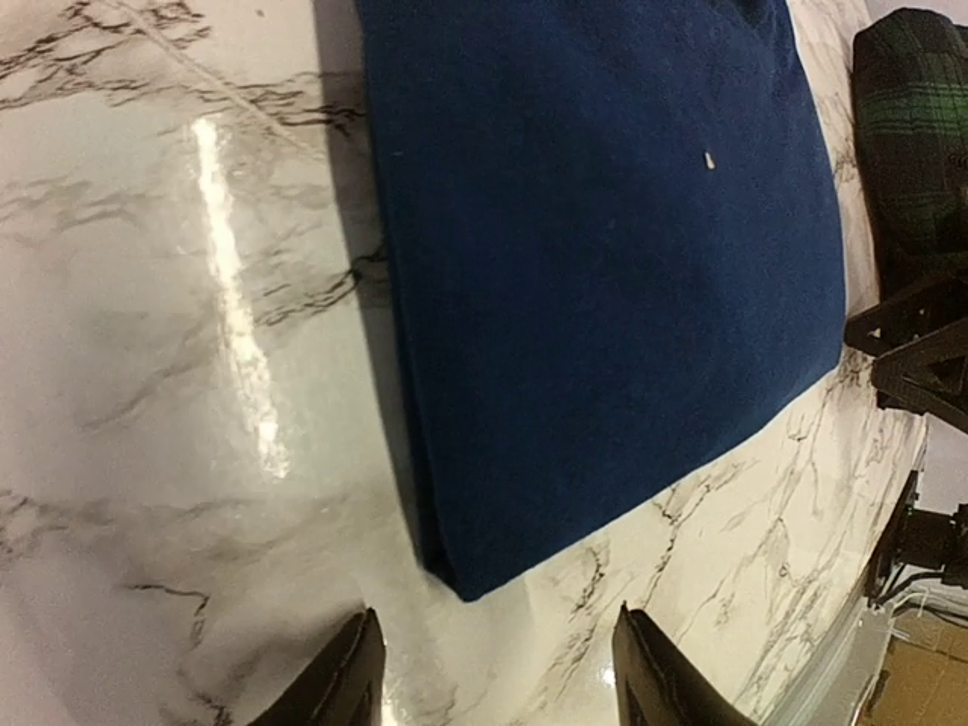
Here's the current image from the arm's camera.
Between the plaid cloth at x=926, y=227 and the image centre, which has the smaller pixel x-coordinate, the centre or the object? the centre
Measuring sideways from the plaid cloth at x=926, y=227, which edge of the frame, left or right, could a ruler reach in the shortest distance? right
